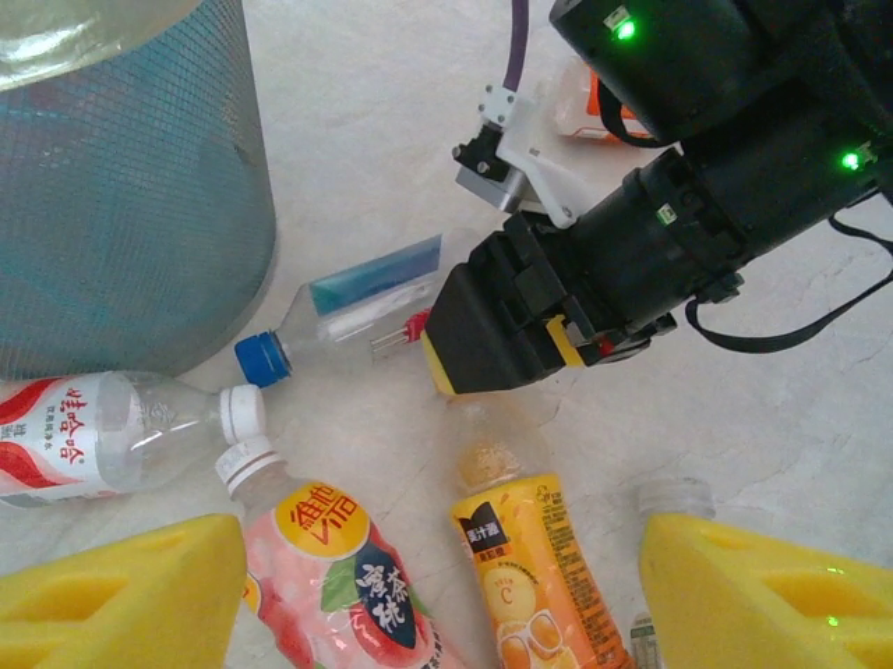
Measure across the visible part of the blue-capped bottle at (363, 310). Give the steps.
Real size ~ 5.7 cm
Endpoints: (348, 269), (380, 357)
Size in the image = sqrt((380 - 348)**2 + (357 - 269)**2) = 94 px
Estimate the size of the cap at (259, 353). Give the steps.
Real size ~ 2.9 cm
Endpoints: (251, 336), (273, 382)
Size in the image = sqrt((273 - 251)**2 + (382 - 336)**2) = 51 px
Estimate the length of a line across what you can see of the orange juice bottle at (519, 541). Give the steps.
Real size ~ 5.1 cm
Endpoints: (474, 560), (570, 522)
Size in the image = sqrt((570 - 474)**2 + (560 - 522)**2) = 103 px
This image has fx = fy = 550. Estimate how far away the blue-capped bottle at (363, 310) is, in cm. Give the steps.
Distance = focal length * real size / size in the image = 550 * 5.7 / 94 = 33.4 cm
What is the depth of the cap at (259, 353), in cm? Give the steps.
Distance = focal length * real size / size in the image = 550 * 2.9 / 51 = 31.3 cm
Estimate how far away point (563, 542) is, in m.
0.266
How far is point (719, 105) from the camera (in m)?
0.170
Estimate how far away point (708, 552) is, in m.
0.073
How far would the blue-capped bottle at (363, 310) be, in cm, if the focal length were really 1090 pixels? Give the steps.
Distance = focal length * real size / size in the image = 1090 * 5.7 / 94 = 66.1 cm
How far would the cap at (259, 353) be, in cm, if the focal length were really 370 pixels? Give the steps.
Distance = focal length * real size / size in the image = 370 * 2.9 / 51 = 21.0 cm
